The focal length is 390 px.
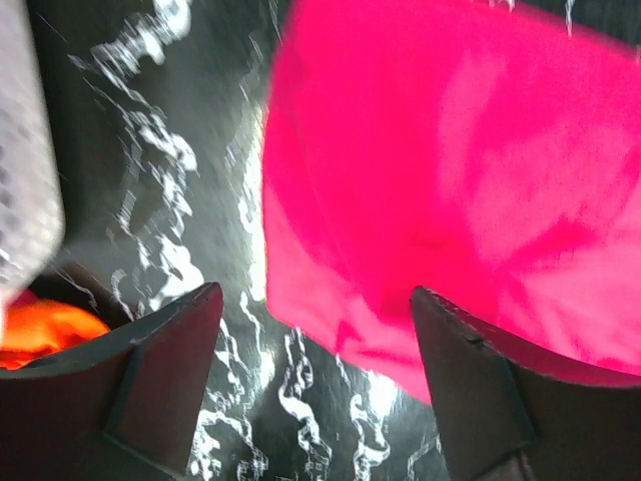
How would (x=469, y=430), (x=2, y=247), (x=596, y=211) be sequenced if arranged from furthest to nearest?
(x=596, y=211) > (x=2, y=247) > (x=469, y=430)

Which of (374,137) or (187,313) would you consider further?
(374,137)

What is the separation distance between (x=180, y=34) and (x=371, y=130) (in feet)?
0.35

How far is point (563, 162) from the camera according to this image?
197 millimetres

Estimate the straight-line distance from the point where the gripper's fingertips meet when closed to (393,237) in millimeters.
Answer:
91

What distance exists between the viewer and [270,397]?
0.979ft

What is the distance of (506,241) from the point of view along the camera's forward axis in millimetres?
215

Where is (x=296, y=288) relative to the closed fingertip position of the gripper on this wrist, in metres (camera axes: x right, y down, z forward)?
(-0.014, 0.008, 0.098)

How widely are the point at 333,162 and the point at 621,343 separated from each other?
212 mm

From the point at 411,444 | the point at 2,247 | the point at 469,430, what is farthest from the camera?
the point at 411,444

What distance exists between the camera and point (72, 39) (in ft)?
0.64

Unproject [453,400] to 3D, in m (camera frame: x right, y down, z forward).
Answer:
(0.035, 0.042, 0.105)

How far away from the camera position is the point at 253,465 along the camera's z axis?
33.9 centimetres

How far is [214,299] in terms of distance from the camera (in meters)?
0.14

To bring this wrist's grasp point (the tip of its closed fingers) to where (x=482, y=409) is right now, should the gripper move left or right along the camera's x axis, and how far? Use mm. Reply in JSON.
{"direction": "right", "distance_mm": 38}

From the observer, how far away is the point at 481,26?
17.8 centimetres

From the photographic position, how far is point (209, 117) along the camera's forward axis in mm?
208

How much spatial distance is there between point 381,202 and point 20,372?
18.1cm

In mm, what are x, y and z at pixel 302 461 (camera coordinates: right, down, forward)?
(-16, 185, 330)

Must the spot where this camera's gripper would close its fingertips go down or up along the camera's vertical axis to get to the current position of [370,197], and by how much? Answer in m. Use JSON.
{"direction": "up", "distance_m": 0.045}

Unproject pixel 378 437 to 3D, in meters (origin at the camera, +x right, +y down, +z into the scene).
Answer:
(0.045, 0.154, 0.309)

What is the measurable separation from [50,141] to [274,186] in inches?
5.14

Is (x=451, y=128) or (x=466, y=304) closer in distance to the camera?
(x=451, y=128)

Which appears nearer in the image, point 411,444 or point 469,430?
point 469,430

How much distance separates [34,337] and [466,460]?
26.6cm

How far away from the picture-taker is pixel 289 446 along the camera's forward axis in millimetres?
323

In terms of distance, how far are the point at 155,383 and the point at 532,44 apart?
205 millimetres
